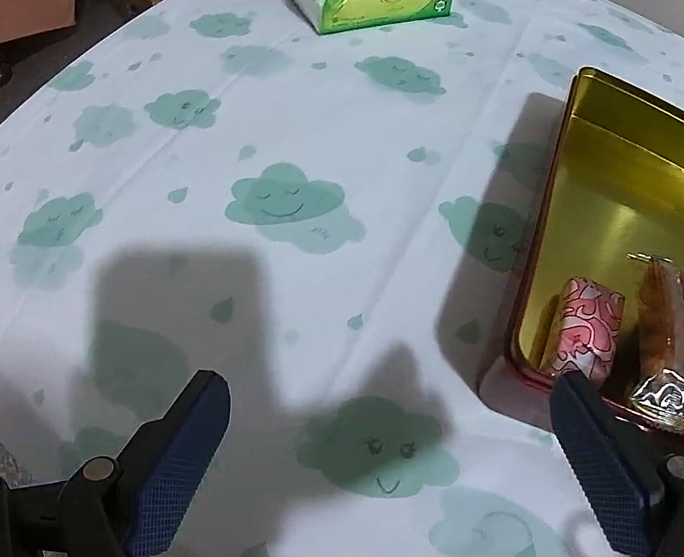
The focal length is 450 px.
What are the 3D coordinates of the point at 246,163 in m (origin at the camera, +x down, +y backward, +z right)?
(-0.071, -0.267, -0.060)

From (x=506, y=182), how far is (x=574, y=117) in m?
0.095

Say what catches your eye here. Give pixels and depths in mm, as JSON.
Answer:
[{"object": "tin", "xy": [543, 226], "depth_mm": 180}]

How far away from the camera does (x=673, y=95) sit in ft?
1.071

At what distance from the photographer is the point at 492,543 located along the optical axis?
159mm

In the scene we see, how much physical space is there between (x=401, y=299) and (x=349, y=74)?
192mm

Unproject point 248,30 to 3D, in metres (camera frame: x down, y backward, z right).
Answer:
(-0.221, -0.353, -0.091)

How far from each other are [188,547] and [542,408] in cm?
16.2

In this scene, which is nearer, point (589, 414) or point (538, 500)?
point (589, 414)

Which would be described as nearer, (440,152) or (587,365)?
(587,365)

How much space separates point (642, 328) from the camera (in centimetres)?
16.5

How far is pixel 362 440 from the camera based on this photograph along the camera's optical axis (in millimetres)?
185

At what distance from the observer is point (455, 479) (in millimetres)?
175

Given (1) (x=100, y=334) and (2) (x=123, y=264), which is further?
(2) (x=123, y=264)

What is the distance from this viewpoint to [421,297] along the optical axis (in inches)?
8.66

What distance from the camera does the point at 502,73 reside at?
32.1 cm

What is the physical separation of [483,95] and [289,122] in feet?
0.483

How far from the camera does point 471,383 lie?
0.197 m
